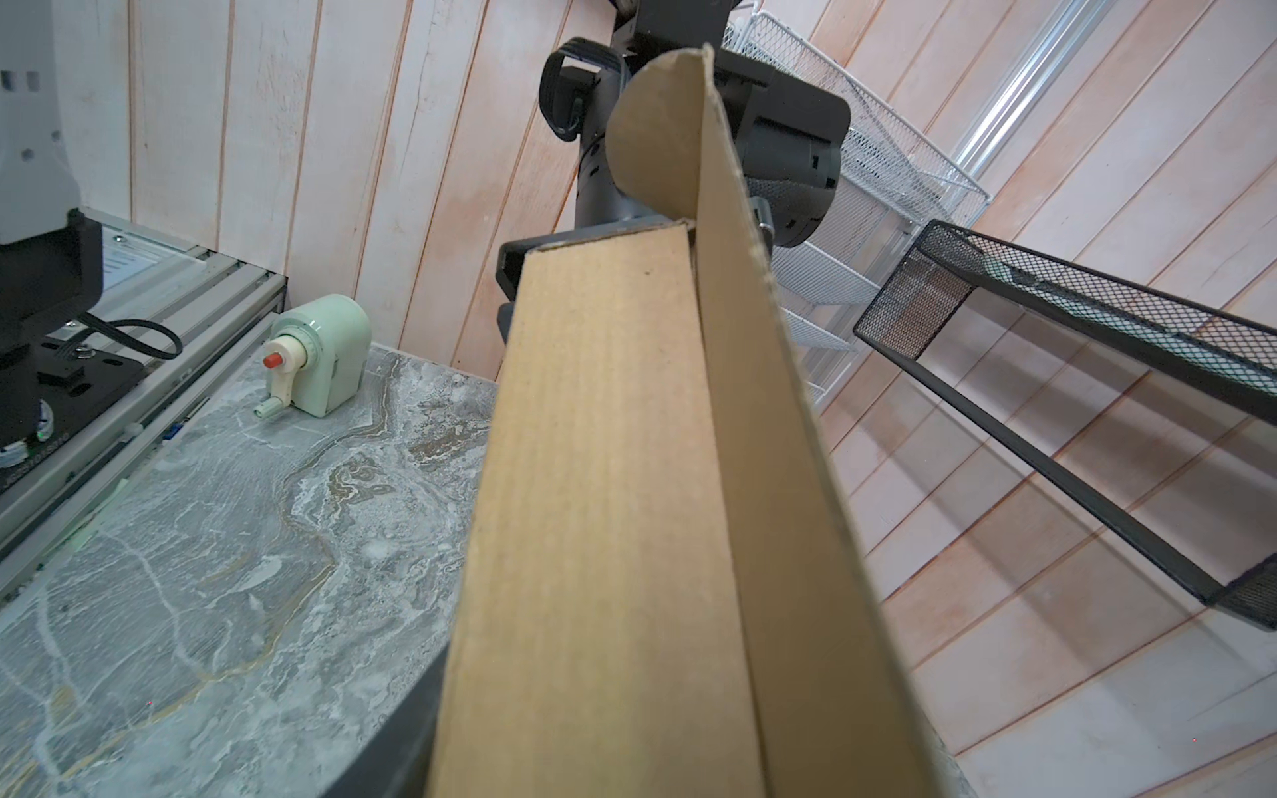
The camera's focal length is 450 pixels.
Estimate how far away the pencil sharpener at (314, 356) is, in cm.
37.0
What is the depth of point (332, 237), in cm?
53.7
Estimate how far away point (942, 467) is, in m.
0.553
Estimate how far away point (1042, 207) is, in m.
0.520
